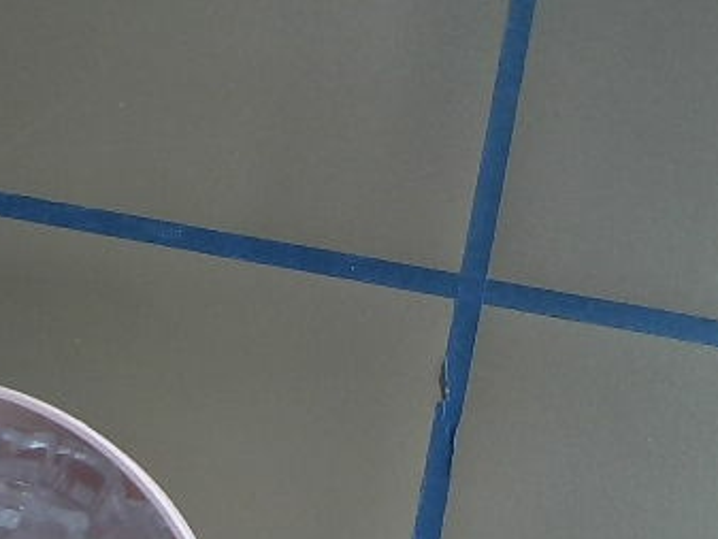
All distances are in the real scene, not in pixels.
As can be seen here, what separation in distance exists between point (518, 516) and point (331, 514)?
2.77 inches

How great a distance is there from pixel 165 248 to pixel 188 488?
9.5 cm

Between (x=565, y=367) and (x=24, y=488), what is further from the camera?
(x=565, y=367)

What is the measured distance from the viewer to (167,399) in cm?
38.5

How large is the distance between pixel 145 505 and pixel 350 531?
3.30 inches

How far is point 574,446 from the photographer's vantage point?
14.84 inches

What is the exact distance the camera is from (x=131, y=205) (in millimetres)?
395

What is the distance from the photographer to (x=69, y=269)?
1.289 feet

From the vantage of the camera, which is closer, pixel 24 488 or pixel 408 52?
pixel 24 488

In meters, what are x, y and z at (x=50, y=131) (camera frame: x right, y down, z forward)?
(-0.127, -0.057, 0.400)

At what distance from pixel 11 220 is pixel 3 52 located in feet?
0.24

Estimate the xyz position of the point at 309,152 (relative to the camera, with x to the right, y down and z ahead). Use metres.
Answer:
(-0.020, -0.047, 0.394)

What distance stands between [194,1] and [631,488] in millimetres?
258

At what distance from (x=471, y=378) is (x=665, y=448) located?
76mm

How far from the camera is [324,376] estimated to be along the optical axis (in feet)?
1.26

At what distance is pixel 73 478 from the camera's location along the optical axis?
1.100 ft

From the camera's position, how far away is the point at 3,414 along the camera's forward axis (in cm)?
32.0

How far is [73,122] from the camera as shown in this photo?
0.40 meters

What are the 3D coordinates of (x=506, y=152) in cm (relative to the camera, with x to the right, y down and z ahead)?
(5.8, -4.6, 39.1)

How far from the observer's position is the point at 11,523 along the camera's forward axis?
33.2cm
